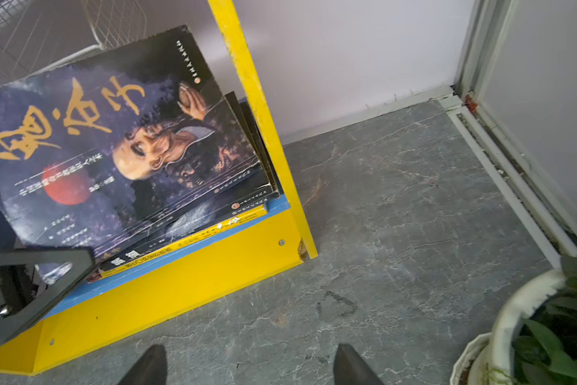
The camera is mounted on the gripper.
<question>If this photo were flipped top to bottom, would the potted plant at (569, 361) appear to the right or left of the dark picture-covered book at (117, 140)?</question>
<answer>Right</answer>
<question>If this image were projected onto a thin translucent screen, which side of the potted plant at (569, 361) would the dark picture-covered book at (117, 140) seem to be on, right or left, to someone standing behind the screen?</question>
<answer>Right</answer>
